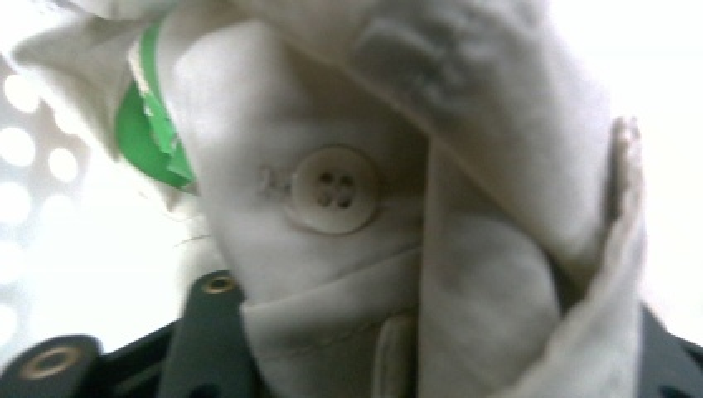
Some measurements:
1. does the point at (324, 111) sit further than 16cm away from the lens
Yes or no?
no
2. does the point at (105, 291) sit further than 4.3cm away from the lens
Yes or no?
yes
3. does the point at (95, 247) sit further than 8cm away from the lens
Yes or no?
yes
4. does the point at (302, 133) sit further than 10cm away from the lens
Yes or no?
no
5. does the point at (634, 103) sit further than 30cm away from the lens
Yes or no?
no
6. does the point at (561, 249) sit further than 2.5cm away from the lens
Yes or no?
yes
